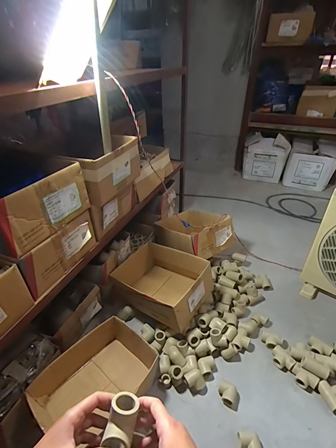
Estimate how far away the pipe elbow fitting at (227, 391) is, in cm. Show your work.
Edge pixels: (222, 380), (233, 404)
True size ≈ 7.6 cm
Size in the image = sqrt((233 - 222)^2 + (404 - 380)^2) = 26 px
Focal length ≈ 250 px
Distance from the camera = focal length * true size / size in the image = 250 * 7.6 / 26 = 73.1 cm
